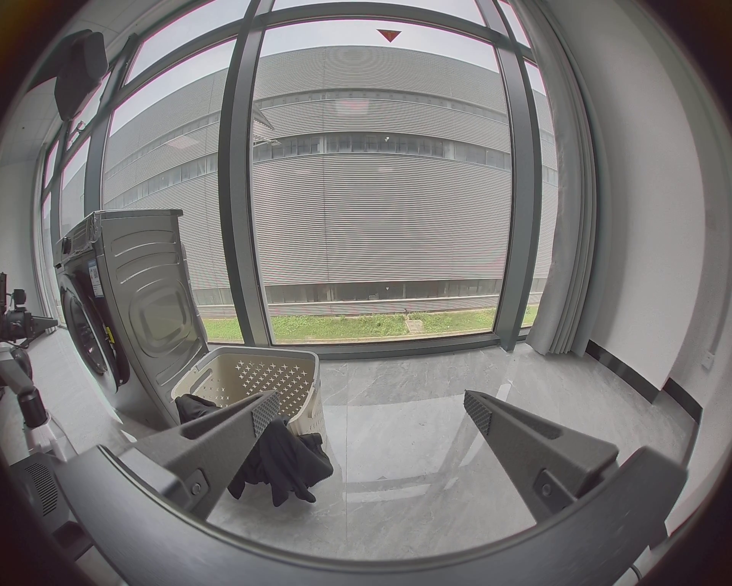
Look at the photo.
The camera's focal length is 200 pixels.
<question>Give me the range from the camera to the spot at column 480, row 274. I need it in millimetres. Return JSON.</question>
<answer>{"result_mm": 1039}</answer>
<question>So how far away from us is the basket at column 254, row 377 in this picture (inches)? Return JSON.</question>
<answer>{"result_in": 22.8}</answer>
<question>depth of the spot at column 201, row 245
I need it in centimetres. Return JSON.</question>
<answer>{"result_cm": 86.9}</answer>
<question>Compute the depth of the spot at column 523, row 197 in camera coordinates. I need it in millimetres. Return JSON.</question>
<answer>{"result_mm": 820}</answer>
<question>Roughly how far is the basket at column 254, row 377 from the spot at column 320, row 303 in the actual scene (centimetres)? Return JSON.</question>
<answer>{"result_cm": 52.0}</answer>
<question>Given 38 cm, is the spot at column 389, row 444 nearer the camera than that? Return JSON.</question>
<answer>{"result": false}</answer>
